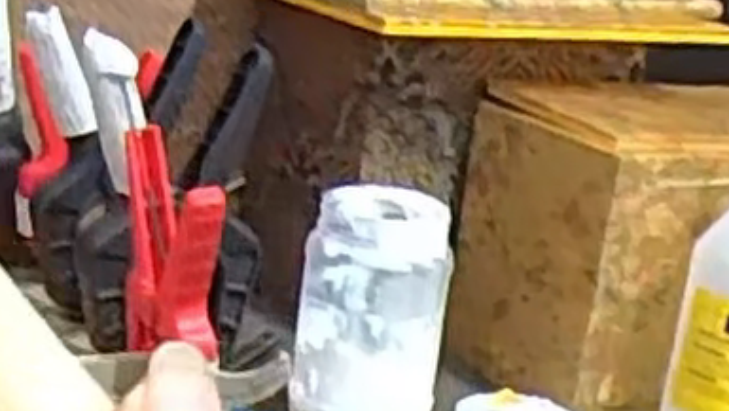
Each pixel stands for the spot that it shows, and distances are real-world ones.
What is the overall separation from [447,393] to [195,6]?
0.995ft

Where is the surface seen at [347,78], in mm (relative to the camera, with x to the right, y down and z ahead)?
(-11, -76, 824)

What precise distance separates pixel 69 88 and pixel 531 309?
40.5 cm

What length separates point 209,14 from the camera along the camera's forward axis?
0.91 m

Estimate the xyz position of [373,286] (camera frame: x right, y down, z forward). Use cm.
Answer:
(0.5, 4.2, 69.9)

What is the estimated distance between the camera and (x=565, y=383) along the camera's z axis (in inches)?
30.34

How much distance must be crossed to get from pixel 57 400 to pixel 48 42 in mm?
296

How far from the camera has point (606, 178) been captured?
2.447 ft

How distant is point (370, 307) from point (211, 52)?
246mm

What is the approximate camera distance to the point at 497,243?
0.83 meters

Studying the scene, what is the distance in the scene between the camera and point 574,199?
77.0 cm

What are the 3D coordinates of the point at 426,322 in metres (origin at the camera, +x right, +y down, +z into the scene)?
(0.033, 0.062, 0.719)

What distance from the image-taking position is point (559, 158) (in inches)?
30.64

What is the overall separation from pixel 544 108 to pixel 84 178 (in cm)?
37.6

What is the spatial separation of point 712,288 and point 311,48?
0.985ft

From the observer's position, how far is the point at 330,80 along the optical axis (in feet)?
2.77

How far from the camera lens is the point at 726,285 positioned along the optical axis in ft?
2.37

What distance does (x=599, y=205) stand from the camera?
752 mm
